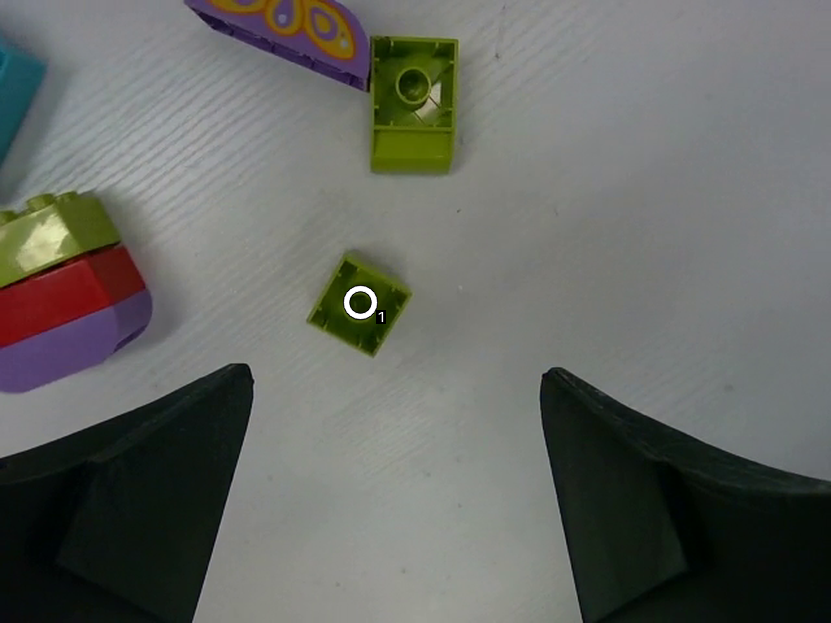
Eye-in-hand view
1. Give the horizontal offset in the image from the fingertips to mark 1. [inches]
left: 0.6 in
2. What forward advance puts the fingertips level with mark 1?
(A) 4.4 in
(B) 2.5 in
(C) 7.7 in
B
